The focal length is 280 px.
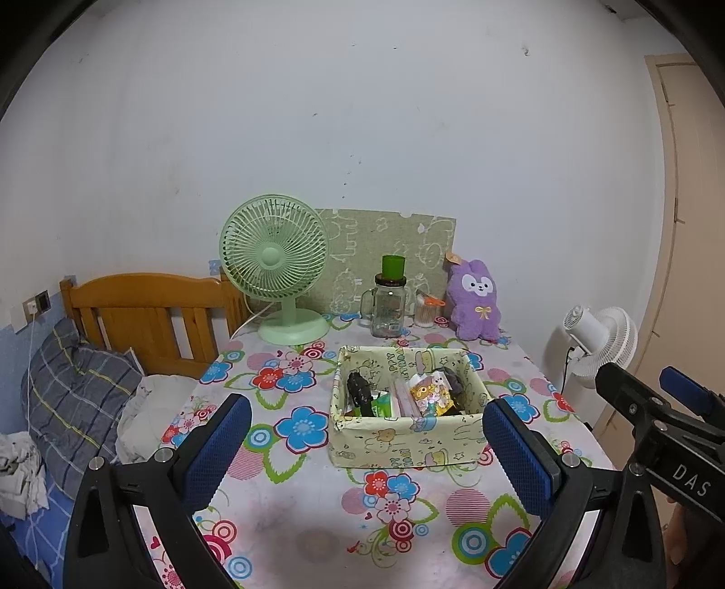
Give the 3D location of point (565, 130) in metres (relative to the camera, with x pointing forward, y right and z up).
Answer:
(0.566, 0.643, 0.597)

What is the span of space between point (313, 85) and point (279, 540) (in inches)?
35.12

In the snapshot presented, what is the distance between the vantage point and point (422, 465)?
319mm

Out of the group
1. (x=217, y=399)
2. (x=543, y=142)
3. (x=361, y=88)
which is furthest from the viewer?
(x=543, y=142)

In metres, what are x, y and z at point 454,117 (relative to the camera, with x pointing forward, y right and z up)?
(0.576, 0.238, 0.530)

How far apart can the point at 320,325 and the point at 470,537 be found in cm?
54.8

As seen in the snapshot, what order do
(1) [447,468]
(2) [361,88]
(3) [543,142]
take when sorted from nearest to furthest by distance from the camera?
(1) [447,468], (2) [361,88], (3) [543,142]

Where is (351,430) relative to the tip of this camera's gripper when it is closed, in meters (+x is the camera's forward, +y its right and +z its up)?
(0.149, -0.014, -0.086)

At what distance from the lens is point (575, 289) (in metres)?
0.789

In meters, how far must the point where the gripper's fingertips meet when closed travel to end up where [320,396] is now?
0.350

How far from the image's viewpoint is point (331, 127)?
1.916 feet

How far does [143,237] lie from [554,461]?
1.000 metres

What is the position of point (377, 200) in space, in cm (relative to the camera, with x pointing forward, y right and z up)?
(67.0, 3.0, 29.7)

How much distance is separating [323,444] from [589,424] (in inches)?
63.74

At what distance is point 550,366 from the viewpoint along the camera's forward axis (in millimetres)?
914

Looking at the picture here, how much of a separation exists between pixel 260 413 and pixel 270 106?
28.38 inches

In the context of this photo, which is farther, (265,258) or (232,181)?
(232,181)

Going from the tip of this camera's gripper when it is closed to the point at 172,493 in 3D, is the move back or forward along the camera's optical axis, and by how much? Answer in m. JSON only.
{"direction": "back", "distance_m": 0.082}

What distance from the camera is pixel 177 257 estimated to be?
26.95 inches

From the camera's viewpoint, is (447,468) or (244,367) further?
(244,367)

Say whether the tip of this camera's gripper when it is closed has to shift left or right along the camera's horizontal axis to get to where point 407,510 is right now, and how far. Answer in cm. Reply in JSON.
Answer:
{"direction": "right", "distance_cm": 4.9}

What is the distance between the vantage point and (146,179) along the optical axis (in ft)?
1.883

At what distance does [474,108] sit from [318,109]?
42.0 cm

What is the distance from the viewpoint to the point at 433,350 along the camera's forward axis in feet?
1.380

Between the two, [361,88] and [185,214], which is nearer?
[361,88]

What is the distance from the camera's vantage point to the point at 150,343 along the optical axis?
0.763 meters

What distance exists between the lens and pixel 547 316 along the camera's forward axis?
2.707 ft
